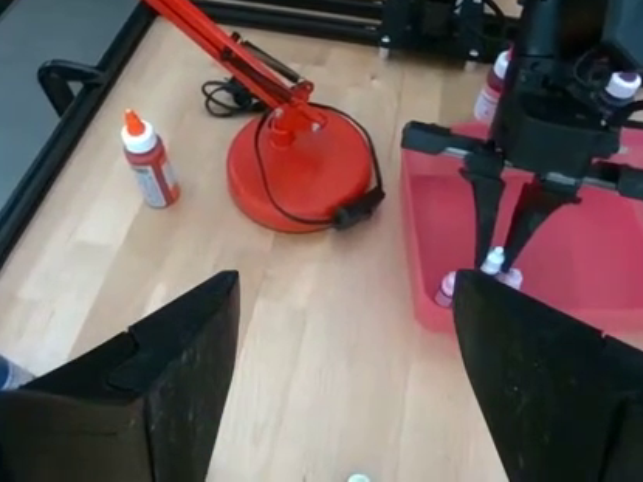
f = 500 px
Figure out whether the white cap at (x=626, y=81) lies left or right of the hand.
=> right
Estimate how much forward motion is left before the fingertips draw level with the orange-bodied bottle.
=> 32.6 cm
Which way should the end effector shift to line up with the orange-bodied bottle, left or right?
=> left
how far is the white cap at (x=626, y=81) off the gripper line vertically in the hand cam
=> up 2.4 cm
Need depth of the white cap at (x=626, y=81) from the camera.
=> 30.8 cm
